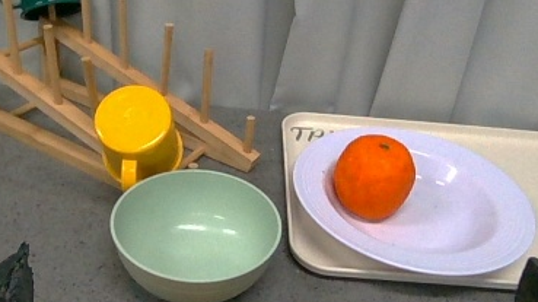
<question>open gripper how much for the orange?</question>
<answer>Roughly 7.1 cm.</answer>
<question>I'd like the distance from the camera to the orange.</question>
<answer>Roughly 52.3 cm.</answer>
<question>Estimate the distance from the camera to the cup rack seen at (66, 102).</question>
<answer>Roughly 59.9 cm.</answer>
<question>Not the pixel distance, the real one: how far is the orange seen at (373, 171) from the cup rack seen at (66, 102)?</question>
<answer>Roughly 31.3 cm.</answer>
